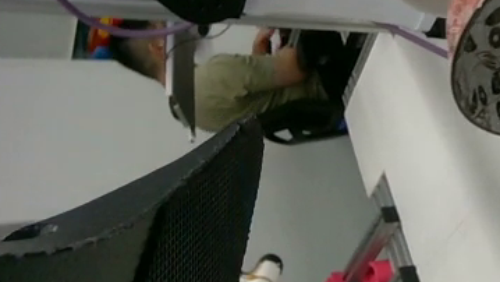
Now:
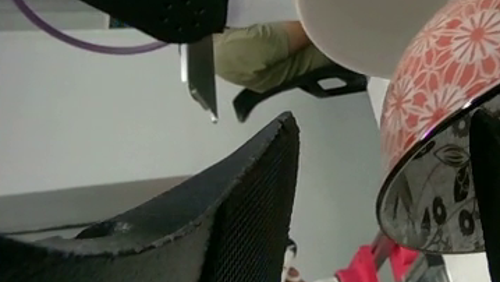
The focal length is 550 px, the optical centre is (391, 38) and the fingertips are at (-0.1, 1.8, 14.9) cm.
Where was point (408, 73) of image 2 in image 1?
out of view
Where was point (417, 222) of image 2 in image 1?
[469, 98]
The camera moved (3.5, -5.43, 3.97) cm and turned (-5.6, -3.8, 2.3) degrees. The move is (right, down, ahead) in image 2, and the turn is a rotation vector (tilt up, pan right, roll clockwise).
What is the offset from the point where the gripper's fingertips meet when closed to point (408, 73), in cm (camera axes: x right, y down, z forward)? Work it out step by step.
In image 1: out of view, so can't triangulate
Depth by eye: about 12.8 cm
Right of the camera = (x - centre x) * depth / focal length = (408 - 391) * 12.8 / 550 = 0.4 cm
Down from the camera = (y - centre y) * depth / focal length = (73 - 38) * 12.8 / 550 = 0.8 cm
Offset = (right, down, depth) - fingertips = (0.4, 0.8, 12.8) - (-0.1, 1.8, 14.9) = (0.5, -1.0, -2.1) cm
Would the fingertips close on that exact spot? no
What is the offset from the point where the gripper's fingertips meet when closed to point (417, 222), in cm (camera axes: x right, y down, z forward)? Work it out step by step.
In image 1: (469, 98)
Lens distortion: small
Without the rotation = (469, 98) rotated by (5.6, 3.8, -2.3) degrees = (507, 40)
Disparity in y = 40 - 222 = -182 px
Pixels from centre = 40 - 38 = 2 px
Depth = (focal length * move down - pixels from centre * move ahead) / disparity = (550 * (-5.43) - 2 * 3.97) / (-182) = (-2986.5 - 7.94) / (-182) = -2994.44 / (-182) = 16.5 cm
Right of the camera = (x - centre x) * depth / focal length = (417 - 391) * 16.5 / 550 = 0.8 cm
Down from the camera = (y - centre y) * depth / focal length = (222 - 38) * 16.5 / 550 = 5.5 cm
Offset = (right, down, depth) - fingertips = (0.8, 5.5, 16.5) - (-0.1, 1.8, 14.9) = (0.9, 3.7, 1.6) cm
Would the fingertips close on that exact spot? no
